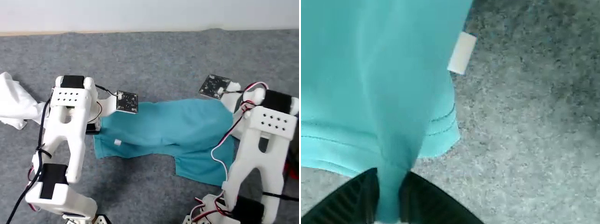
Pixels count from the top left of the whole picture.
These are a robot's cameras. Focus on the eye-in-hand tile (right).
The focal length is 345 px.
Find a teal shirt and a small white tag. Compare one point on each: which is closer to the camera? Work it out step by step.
Teal shirt: at (304, 35), depth ≈ 14.6 cm
Small white tag: at (462, 53), depth ≈ 16.9 cm
Compare the depths: 14.6 < 16.9
Answer: teal shirt
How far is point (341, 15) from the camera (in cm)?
14.4
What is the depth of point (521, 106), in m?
0.18
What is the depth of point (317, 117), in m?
0.16
